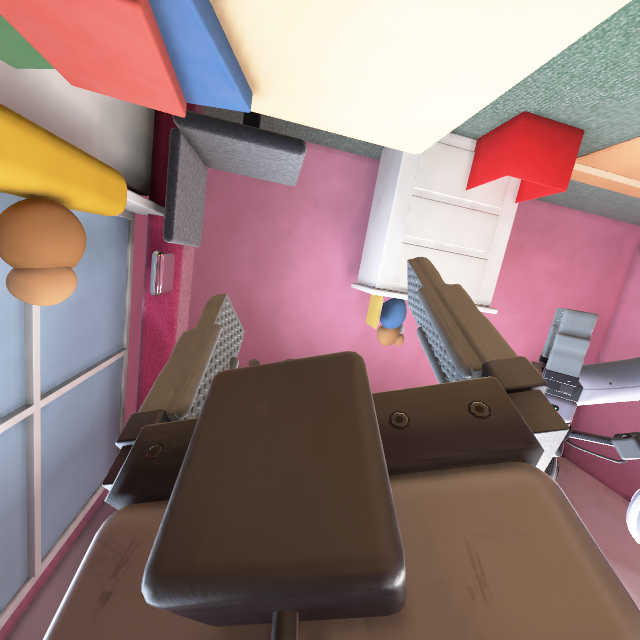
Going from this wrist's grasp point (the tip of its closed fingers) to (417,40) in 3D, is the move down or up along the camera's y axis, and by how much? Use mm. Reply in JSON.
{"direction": "up", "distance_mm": 257}

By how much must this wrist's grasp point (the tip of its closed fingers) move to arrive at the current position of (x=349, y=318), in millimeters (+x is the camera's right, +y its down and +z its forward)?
(277, -2, 2539)

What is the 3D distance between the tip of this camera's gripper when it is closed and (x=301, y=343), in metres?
2.532

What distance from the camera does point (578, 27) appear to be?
237 millimetres

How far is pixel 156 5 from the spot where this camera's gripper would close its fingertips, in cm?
31.5

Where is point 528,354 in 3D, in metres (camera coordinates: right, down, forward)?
(2.241, 0.371, 3.091)

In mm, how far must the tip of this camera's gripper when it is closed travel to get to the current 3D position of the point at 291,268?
2417

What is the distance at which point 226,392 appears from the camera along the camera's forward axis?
5.4 cm

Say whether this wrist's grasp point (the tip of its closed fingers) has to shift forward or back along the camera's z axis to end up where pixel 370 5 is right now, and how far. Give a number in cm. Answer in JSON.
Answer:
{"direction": "forward", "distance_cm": 9.1}

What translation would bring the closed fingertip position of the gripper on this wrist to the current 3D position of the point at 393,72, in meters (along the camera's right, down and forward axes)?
(0.083, -0.267, 0.166)

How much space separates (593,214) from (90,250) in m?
4.120

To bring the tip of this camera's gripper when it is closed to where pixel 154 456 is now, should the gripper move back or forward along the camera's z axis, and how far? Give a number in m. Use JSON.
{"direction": "back", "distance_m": 0.087}

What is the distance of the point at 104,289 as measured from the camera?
133.3 cm

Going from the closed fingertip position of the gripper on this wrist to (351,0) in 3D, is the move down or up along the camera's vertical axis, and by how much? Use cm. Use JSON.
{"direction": "up", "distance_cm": 26.3}

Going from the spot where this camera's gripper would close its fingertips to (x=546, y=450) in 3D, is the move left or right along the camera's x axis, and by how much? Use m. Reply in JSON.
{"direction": "right", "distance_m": 0.058}

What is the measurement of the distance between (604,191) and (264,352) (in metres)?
3.111

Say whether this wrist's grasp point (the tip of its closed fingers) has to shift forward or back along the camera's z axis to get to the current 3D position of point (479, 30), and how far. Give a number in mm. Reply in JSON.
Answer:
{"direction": "forward", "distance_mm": 97}

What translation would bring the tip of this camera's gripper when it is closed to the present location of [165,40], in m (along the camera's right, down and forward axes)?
(-0.158, -0.274, 0.137)

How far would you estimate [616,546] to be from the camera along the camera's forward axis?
7.363 ft

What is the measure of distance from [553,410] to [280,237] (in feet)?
8.277
